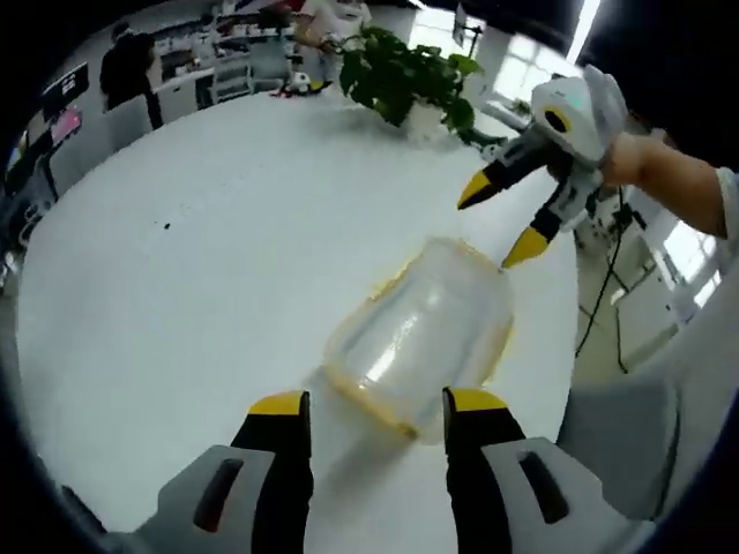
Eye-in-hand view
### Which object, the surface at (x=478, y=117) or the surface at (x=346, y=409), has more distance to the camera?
The surface at (x=478, y=117)

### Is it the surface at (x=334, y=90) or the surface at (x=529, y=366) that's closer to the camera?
The surface at (x=529, y=366)

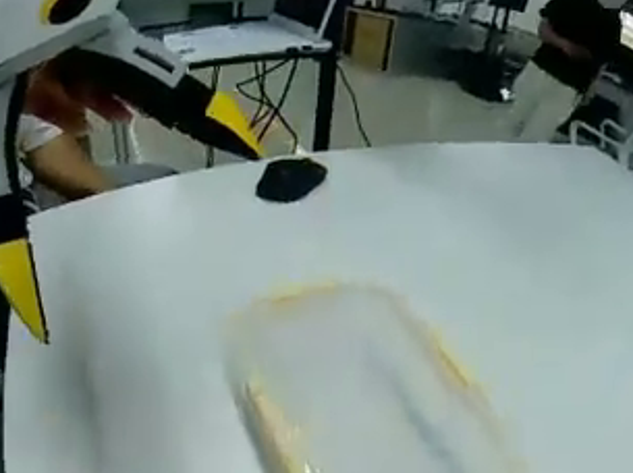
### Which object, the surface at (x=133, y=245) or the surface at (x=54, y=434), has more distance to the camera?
The surface at (x=133, y=245)

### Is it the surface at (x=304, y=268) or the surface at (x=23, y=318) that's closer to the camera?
The surface at (x=23, y=318)

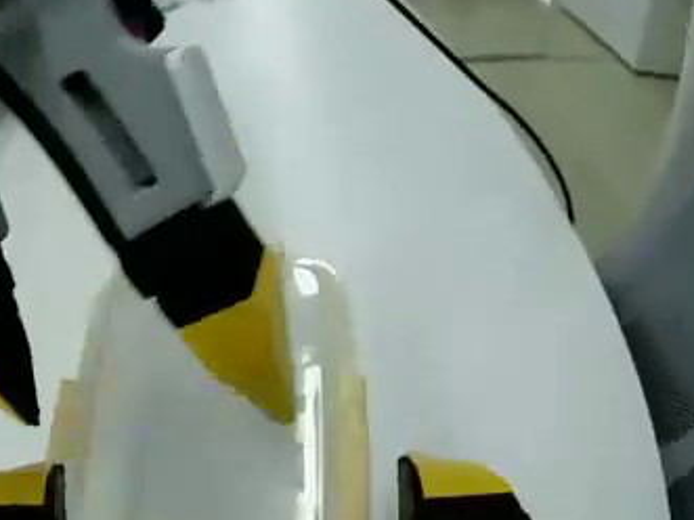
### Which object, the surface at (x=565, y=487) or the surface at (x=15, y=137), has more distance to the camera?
The surface at (x=15, y=137)

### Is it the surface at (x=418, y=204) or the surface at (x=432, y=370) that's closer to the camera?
The surface at (x=432, y=370)

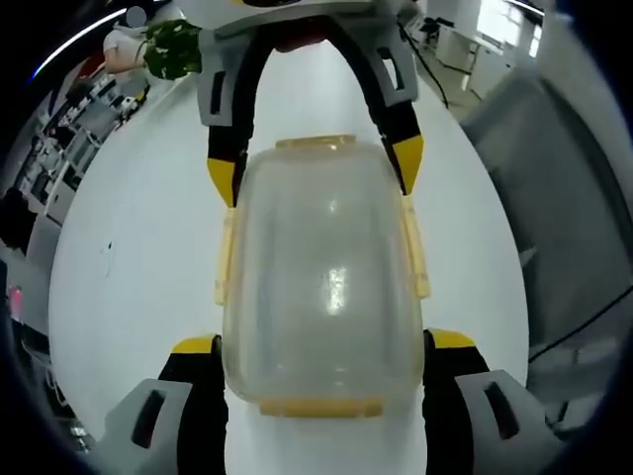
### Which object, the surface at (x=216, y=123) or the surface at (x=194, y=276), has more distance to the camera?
The surface at (x=194, y=276)

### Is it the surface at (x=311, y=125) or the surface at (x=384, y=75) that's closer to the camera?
The surface at (x=384, y=75)

